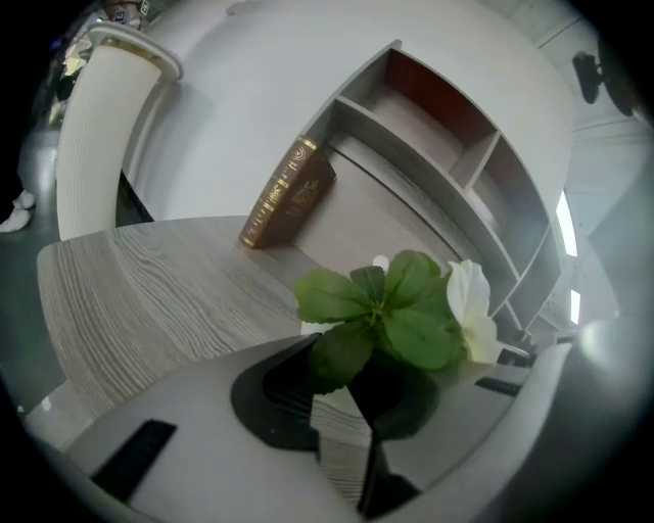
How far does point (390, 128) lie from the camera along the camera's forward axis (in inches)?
8.38

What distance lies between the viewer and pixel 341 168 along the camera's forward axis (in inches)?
14.10

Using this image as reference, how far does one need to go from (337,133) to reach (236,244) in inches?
13.81

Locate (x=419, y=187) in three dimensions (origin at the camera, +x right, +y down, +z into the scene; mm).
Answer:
(224, -183, 330)

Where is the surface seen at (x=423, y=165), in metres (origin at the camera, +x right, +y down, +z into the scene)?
(0.181, -0.183, 0.241)

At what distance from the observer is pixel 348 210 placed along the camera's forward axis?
38.9 centimetres

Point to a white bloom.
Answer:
[470,298]

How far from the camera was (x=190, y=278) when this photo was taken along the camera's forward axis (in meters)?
0.15

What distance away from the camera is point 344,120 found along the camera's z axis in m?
0.26

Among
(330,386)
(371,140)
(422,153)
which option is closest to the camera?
(330,386)

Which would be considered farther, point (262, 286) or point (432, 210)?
point (432, 210)

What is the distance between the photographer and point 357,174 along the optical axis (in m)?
0.36

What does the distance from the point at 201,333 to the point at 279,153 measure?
1.498 ft

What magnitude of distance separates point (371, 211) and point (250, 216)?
0.28 meters

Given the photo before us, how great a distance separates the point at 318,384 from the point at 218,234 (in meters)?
0.28

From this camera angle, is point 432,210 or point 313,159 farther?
point 432,210

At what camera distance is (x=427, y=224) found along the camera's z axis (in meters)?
0.37

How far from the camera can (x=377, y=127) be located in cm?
22.6
